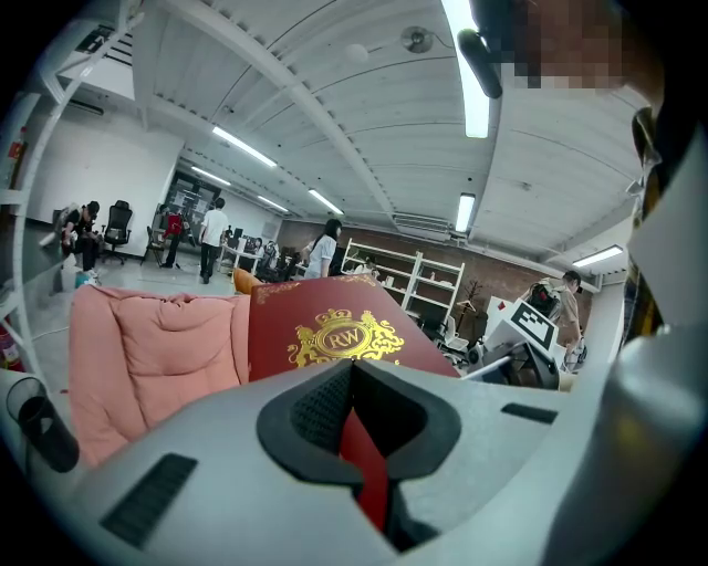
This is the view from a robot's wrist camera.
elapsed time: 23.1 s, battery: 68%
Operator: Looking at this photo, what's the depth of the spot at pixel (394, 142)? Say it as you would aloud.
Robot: One hundred eighty-eight centimetres.
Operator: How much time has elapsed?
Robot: 23.1 s
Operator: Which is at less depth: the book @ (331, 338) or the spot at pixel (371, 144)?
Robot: The book @ (331, 338).
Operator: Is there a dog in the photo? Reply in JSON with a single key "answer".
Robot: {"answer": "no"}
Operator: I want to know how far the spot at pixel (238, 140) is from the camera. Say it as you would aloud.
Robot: One hundred eighty-one centimetres.
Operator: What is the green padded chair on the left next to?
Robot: The padded chair is pink, not green; it's beside a dark red item.
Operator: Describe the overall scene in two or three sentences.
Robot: A gripper is in the foreground of a large indoor workspace with white walls and long ceiling lights. Near it are a pink padded chair and a dark red item with a gold design. Several people, desks, office chairs and white shelves are in the background.
